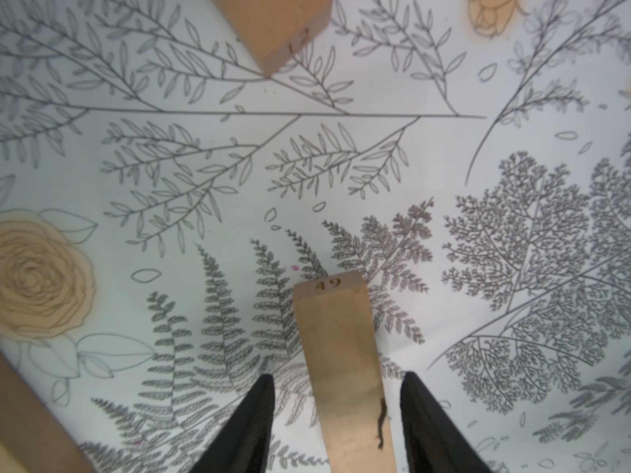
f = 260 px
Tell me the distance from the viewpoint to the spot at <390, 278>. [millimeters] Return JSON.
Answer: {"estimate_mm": 99}
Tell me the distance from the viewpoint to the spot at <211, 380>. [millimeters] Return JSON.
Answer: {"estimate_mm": 104}
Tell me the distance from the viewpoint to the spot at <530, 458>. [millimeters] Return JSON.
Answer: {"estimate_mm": 122}
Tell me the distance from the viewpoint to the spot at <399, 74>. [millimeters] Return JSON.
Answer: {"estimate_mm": 85}
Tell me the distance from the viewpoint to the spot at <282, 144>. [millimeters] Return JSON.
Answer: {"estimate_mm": 88}
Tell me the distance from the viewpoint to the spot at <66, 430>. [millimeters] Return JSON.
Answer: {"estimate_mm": 104}
